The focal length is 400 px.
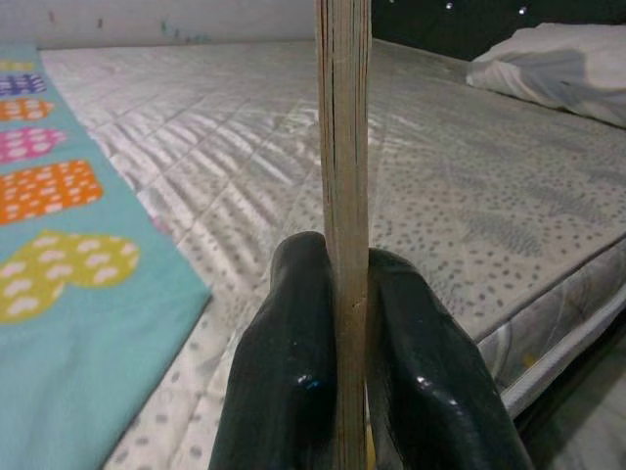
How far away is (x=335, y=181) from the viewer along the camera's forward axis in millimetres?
74

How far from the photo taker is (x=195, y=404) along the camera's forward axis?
9.66 inches

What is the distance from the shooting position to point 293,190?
49.0cm

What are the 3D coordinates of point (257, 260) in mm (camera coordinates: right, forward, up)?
(-56, 373, -24)

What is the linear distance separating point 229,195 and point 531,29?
0.99 metres

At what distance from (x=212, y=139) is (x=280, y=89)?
0.33 metres

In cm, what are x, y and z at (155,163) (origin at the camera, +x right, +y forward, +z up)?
(-21.9, 53.4, 9.8)

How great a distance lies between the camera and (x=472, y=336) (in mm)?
314

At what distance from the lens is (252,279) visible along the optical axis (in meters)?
0.35

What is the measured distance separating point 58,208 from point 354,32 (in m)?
0.46

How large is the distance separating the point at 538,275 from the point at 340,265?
370 millimetres

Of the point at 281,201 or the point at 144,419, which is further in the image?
the point at 281,201

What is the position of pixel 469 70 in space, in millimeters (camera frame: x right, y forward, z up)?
(413, 1067, 444)

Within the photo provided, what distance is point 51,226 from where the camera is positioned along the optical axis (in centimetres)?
39.4

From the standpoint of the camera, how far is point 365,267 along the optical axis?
3.09 inches

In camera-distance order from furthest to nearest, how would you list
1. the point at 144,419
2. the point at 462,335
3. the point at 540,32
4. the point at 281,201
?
the point at 540,32 > the point at 281,201 > the point at 144,419 > the point at 462,335

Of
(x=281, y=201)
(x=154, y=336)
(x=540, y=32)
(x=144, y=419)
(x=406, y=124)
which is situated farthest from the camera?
(x=540, y=32)

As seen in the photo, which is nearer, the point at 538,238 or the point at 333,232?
the point at 333,232

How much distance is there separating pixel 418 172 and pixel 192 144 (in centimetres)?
33.4

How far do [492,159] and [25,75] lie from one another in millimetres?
928

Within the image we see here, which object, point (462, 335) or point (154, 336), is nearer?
point (462, 335)

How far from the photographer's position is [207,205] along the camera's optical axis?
0.45m

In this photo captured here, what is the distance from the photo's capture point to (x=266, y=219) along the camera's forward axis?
432 millimetres
